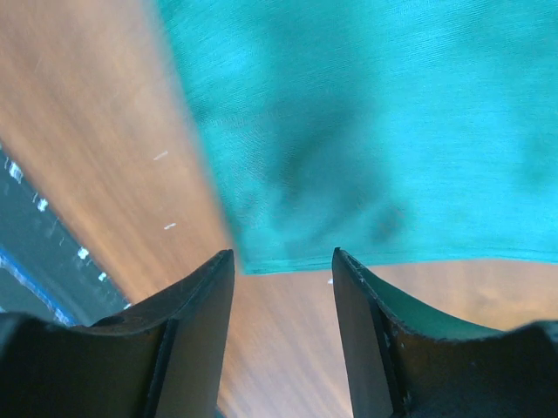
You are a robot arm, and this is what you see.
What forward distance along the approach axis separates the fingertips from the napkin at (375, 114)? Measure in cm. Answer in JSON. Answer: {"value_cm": 5.5}
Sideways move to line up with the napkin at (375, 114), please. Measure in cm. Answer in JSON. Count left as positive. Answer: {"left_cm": -4.3}
